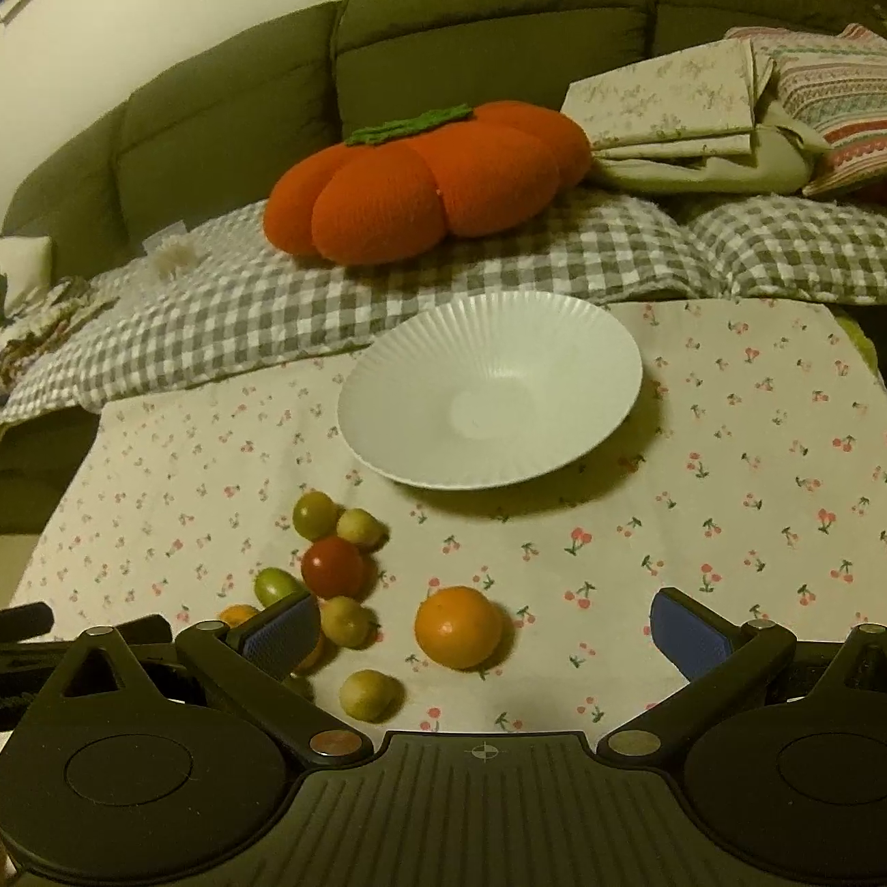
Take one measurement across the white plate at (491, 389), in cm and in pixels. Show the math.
Actual size ≈ 20.7 cm
Opposite edges: (338, 418), (640, 362)
Apparent size = √((640 − 338)² + (418 − 362)²) = 307 px
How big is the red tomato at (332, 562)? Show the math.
Actual size ≈ 3.5 cm
Opposite edges: (331, 536), (334, 596)
Apparent size = √((334 − 331)² + (596 − 536)²) = 60 px
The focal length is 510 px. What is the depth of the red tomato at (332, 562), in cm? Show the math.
Distance from the camera = focal length × actual size / apparent size = 510 × 3.5 / 60 = 29.8 cm
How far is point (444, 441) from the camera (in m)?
0.348
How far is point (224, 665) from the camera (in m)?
0.072
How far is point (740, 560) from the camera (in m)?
0.254
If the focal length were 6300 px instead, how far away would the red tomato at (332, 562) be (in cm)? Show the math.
Distance from the camera = focal length × actual size / apparent size = 6300 × 3.5 / 60 = 367.5 cm
